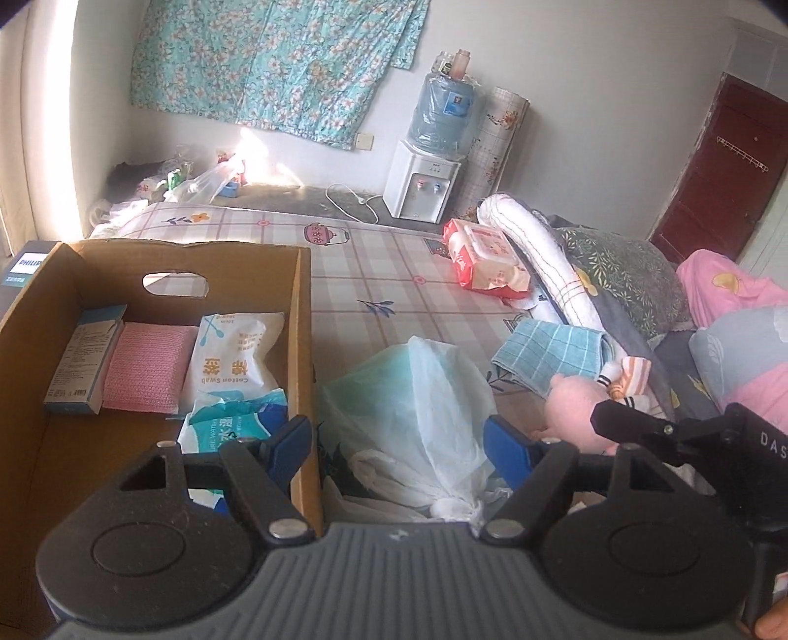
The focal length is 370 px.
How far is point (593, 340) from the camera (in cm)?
45.3
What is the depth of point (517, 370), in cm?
44.8
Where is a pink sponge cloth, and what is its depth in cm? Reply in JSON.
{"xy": [148, 367], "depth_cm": 29.0}
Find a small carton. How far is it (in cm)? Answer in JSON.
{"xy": [82, 360], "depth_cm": 27.0}
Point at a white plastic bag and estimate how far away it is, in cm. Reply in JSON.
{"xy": [419, 394], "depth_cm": 26.7}
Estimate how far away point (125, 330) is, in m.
0.31
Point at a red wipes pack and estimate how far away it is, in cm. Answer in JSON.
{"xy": [483, 261], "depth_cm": 54.9}
